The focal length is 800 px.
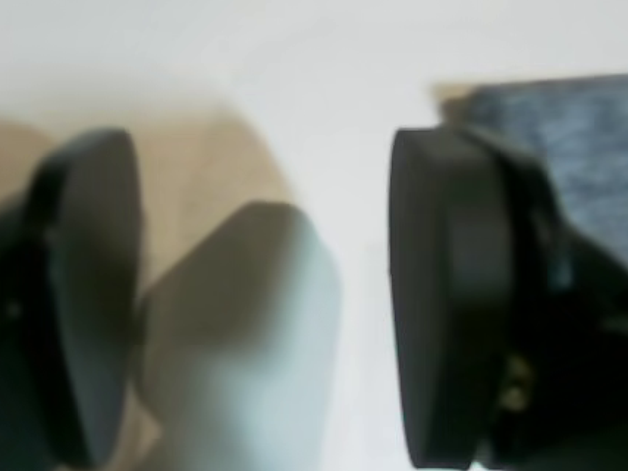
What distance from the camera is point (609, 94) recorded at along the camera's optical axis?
151mm

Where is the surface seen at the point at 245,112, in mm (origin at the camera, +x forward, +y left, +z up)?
(133, 12, 21)

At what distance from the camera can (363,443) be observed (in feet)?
0.423

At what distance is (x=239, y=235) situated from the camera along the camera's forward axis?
12.9 cm

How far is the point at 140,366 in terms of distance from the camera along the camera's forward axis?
0.400 ft

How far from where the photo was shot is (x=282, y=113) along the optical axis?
0.441 feet

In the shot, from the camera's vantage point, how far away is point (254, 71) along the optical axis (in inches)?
5.29

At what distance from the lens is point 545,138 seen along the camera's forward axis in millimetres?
145

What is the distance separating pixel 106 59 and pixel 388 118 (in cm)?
4.9

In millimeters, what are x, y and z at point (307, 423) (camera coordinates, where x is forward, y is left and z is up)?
(127, 1, -30)

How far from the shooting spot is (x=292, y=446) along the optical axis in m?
0.126

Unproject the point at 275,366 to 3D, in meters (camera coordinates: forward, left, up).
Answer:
(0.127, 0.006, -0.021)

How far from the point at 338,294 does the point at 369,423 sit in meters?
0.021

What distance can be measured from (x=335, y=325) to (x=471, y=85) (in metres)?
0.050

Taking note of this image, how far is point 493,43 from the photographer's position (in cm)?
14.7
